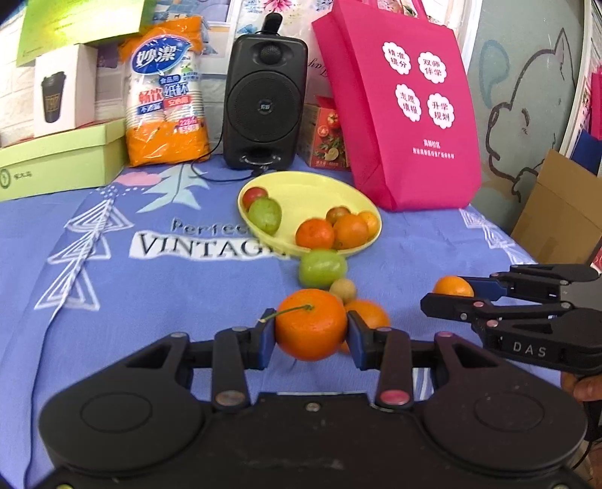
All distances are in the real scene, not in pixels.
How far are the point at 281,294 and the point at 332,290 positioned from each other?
0.045 metres

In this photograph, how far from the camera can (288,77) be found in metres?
0.378

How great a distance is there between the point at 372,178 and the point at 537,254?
0.944 meters

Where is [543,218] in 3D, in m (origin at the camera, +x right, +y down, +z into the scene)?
(0.908, -0.116, 0.816)

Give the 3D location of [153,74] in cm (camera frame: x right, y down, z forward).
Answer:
(-25.6, -28.0, 33.5)

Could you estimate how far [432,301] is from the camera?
0.615 feet

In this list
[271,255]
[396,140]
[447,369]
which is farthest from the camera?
[396,140]

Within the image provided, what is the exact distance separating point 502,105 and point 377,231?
76.1 centimetres

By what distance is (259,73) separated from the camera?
36.1cm

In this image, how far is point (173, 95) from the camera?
1.211ft

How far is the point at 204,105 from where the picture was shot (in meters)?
0.469

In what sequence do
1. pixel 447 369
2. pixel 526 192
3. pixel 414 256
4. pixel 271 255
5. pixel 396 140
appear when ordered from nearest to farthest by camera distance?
pixel 447 369 → pixel 271 255 → pixel 414 256 → pixel 396 140 → pixel 526 192

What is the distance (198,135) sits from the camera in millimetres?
419

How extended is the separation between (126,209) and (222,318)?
220 mm

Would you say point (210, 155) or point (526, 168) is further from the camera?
point (526, 168)

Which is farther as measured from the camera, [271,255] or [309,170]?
[309,170]

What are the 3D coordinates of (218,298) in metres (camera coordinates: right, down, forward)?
(-0.079, 0.043, 0.226)

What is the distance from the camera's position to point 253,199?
32.4 centimetres

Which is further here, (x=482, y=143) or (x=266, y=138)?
(x=482, y=143)

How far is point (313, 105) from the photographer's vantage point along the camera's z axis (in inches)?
18.16

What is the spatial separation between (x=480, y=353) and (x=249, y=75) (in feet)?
1.434

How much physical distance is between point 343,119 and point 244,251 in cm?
28.0

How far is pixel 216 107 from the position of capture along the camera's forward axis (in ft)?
1.572
